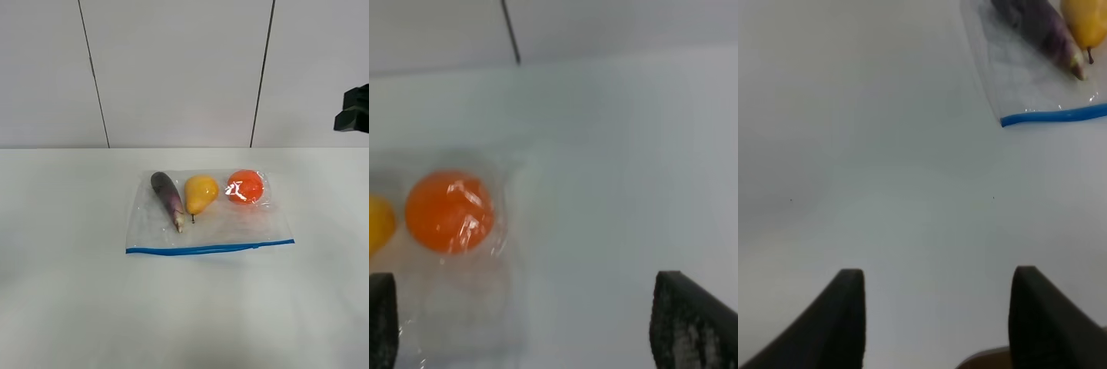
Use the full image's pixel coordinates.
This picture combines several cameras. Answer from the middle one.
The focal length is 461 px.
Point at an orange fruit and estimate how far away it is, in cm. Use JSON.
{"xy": [448, 211], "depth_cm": 39.1}
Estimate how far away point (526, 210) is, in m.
0.450
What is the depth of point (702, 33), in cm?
48.1
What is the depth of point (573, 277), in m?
0.412
